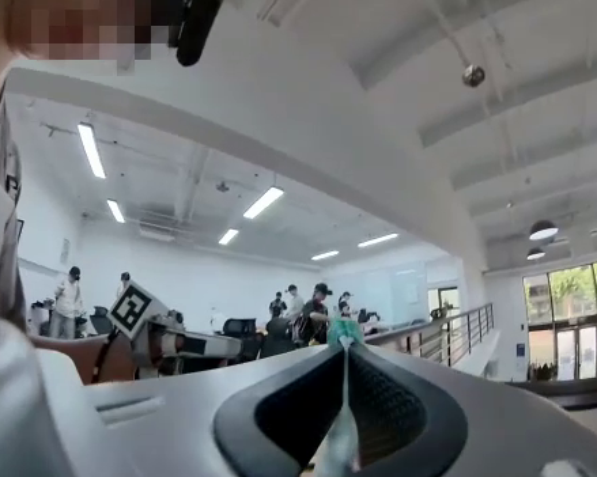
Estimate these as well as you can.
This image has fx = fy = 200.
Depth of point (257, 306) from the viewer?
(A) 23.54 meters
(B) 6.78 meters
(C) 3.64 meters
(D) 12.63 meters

B

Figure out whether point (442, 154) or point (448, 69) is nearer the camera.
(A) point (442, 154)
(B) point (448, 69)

B

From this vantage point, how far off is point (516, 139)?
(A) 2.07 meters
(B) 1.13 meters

A

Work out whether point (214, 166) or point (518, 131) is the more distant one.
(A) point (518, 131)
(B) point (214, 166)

B

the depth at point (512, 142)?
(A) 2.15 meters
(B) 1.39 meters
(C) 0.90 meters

A

